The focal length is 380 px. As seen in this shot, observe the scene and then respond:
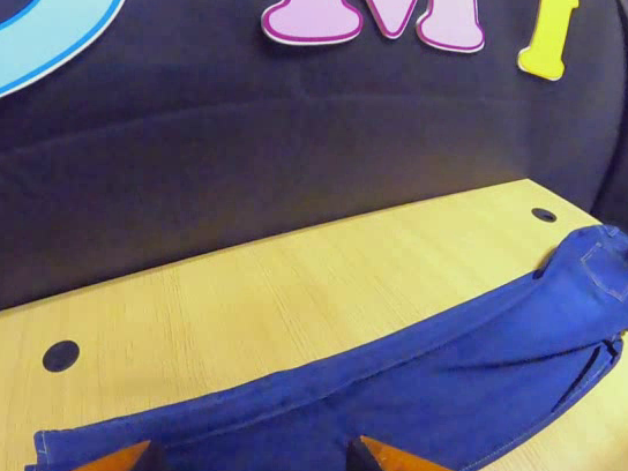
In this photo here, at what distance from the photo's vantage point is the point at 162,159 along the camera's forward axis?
37.3 cm

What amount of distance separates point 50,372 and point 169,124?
354mm

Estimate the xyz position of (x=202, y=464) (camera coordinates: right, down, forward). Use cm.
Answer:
(-8.9, 22.2, 24.8)

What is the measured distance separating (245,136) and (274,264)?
7.85 inches

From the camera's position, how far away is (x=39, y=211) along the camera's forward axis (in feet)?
1.082

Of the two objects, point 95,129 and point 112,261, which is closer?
point 95,129

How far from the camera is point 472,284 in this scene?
46.6 centimetres

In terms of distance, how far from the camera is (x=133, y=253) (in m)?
0.440

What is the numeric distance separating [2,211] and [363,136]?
463mm

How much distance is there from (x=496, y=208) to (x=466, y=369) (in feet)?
1.399

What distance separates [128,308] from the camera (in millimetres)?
422

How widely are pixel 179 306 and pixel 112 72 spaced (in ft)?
1.047

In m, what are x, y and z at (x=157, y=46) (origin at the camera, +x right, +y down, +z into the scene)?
(-0.136, -0.210, 0.286)

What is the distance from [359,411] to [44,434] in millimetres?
324

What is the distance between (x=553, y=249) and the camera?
54.4 centimetres

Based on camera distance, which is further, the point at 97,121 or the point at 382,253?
the point at 382,253

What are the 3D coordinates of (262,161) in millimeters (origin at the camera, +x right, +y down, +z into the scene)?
(-60, -105, 443)

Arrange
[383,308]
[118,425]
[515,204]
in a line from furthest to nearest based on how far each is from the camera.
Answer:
[515,204] > [383,308] > [118,425]

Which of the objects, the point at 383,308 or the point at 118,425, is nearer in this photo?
the point at 118,425

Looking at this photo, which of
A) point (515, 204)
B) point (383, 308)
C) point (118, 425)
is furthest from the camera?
point (515, 204)

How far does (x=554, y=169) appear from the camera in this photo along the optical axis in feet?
2.594

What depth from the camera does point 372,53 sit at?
404 millimetres

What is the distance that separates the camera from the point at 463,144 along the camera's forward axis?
599 millimetres
